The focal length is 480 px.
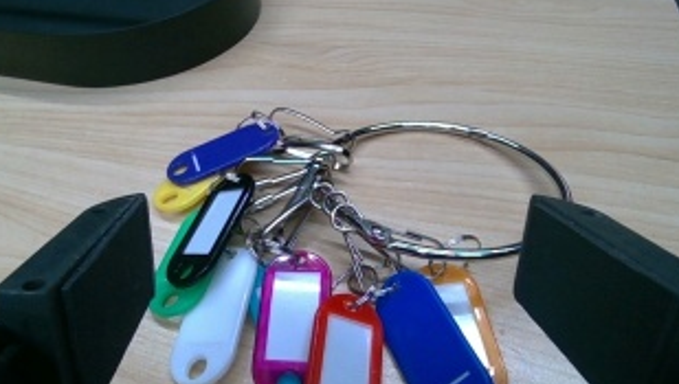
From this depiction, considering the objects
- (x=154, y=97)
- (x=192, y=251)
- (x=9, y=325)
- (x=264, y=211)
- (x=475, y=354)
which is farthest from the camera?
(x=154, y=97)

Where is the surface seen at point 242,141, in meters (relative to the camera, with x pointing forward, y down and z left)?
(0.189, -0.020, 0.039)

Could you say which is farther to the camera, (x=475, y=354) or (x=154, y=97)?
(x=154, y=97)

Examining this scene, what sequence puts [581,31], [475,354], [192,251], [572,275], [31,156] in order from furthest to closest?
[581,31] → [31,156] → [192,251] → [475,354] → [572,275]

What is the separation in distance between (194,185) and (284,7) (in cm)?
16.0

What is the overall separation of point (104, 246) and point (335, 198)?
3.57 inches

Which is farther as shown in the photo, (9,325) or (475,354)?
(475,354)

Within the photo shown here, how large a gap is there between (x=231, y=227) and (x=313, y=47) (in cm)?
14.1

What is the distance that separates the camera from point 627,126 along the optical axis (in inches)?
8.30

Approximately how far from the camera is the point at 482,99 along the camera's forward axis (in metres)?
0.23

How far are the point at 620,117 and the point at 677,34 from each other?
0.281 ft

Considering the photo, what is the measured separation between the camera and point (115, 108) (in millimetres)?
224

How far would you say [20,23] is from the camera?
29.3 cm

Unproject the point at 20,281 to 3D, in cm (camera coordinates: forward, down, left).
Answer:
(6.2, 1.3, 4.4)

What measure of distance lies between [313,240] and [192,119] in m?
0.09

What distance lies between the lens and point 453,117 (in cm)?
21.6

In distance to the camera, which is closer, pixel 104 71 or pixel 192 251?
pixel 192 251

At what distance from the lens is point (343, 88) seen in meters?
0.23

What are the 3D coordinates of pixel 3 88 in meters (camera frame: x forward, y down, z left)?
(0.238, -0.055, 0.178)

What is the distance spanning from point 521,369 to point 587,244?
0.07 meters

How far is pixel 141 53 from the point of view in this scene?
228mm

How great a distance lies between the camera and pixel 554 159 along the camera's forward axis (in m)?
0.20

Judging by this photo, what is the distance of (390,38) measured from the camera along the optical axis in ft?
0.87
